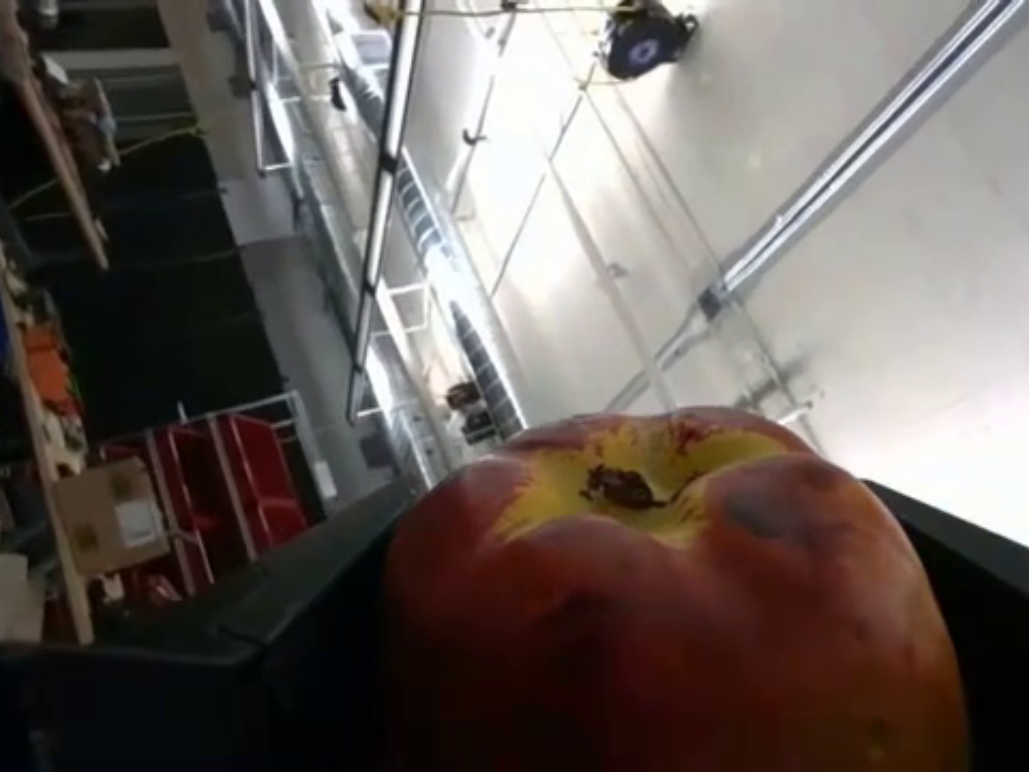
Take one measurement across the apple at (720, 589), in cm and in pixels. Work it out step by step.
Real size ≈ 5.8 cm
Opposite edges: (384, 589), (929, 589)
Size in pixels = 929 - 384 = 545 px
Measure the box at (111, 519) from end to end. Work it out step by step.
Real size ≈ 35.0 cm
Opposite edges: (94, 469), (128, 566)
Size in pixels = sqrt((128 - 94)^2 + (566 - 469)^2) = 103 px
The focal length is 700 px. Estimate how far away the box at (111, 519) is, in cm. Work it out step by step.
Distance = focal length * real size / size in pixels = 700 * 35.0 / 103 = 237.9 cm
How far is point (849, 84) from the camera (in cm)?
227.5
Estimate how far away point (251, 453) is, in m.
4.17
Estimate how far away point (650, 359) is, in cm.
329.0
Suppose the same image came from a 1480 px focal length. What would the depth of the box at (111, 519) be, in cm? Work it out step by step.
Distance = focal length * real size / size in pixels = 1480 * 35.0 / 103 = 502.9 cm
